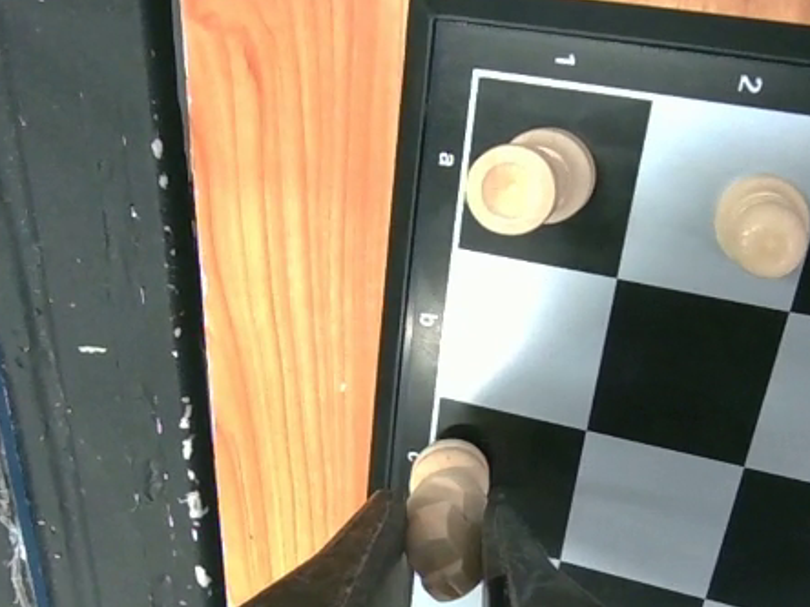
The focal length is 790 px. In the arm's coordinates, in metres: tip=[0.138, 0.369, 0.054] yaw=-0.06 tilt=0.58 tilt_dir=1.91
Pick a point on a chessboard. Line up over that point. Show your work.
Chessboard: at (668, 369)
Spot straight below the gripper: (444, 514)
Error right in the image ~ 0.039 m
Error up in the image ~ 0.025 m
Image right, in the arm's axes = (cos(yaw), sin(yaw)) = (cos(-0.06), sin(-0.06)) = (0.998, -0.060)
Image up, in the arm's axes = (-sin(yaw), cos(yaw)) = (0.060, 0.998)
Move = error right * image right + error up * image up = 0.039 * (0.998, -0.060) + 0.025 * (0.060, 0.998) = (0.040, 0.023) m
Goal = tip + move = (0.138, 0.369) + (0.040, 0.023) = (0.178, 0.392) m
Length of the move = sqrt(0.040**2 + 0.023**2) = 0.046 m
Lined up before moving (within 0.02 m)? 0.046 >= 0.02, so no
